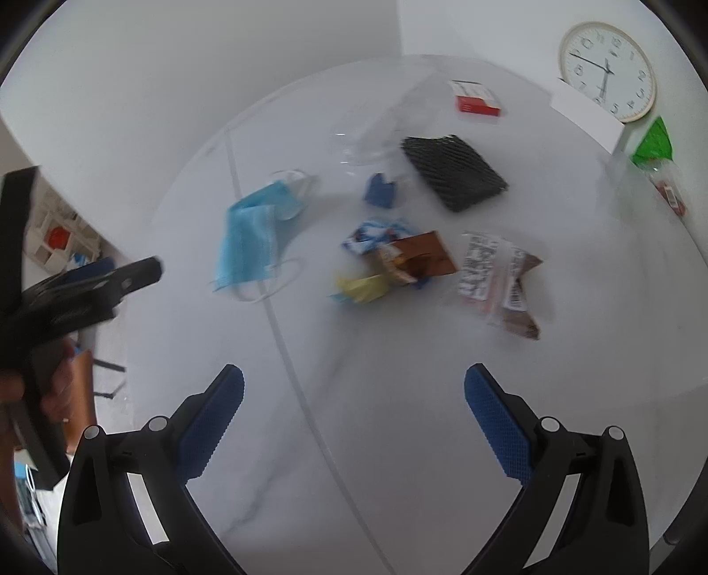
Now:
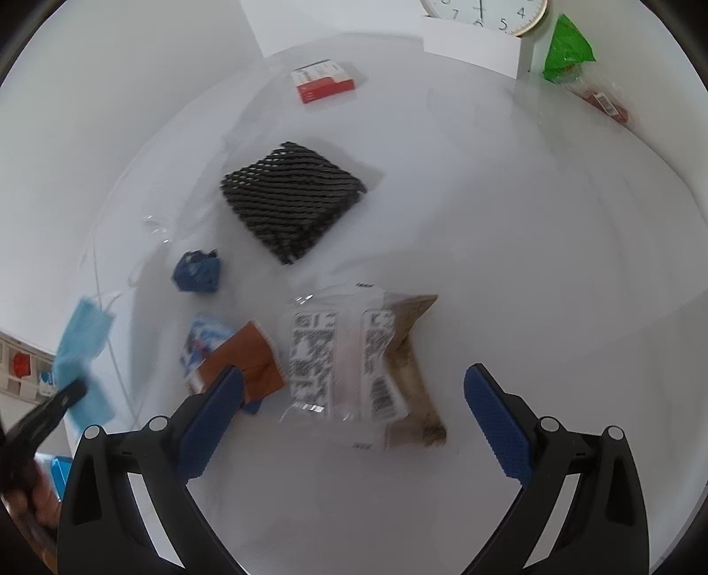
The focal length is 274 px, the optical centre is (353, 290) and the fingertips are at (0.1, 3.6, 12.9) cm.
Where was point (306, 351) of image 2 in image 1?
[477, 255]
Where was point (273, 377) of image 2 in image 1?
[446, 266]
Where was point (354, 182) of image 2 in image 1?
[499, 179]
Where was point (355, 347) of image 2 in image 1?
[507, 262]
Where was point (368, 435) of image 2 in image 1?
[499, 318]
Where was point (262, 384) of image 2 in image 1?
[439, 268]
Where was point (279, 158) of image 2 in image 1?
[449, 143]
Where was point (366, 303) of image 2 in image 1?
[511, 245]
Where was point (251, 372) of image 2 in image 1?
[434, 258]
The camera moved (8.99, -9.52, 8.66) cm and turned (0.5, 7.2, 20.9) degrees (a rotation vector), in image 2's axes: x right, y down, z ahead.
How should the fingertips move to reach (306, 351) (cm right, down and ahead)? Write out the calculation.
Same point in image 1: (477, 255)
Lens distortion: too large to triangulate
Estimated depth: about 14.8 cm
Right of the camera = (x - centre x) * depth / focal length = (306 - 353) * 14.8 / 274 = -2.5 cm
Down from the camera = (y - centre y) * depth / focal length = (351 - 290) * 14.8 / 274 = 3.3 cm
From the fingertips = (right, down, depth) - fingertips = (-2.5, 3.3, 14.8) - (0.1, 3.6, 12.9) = (-2.6, -0.3, 1.9) cm
Between the fingers? no
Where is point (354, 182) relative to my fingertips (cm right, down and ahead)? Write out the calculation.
Same point in image 1: (499, 179)
Lens distortion: too large to triangulate
Estimated depth: about 22.0 cm
Right of the camera: about 0.1 cm
Down from the camera: about -9.2 cm
From the fingertips = (right, down, depth) - fingertips = (0.1, -9.2, 22.0) - (0.1, 3.6, 12.9) = (0.0, -12.8, 9.1) cm
Between the fingers? no
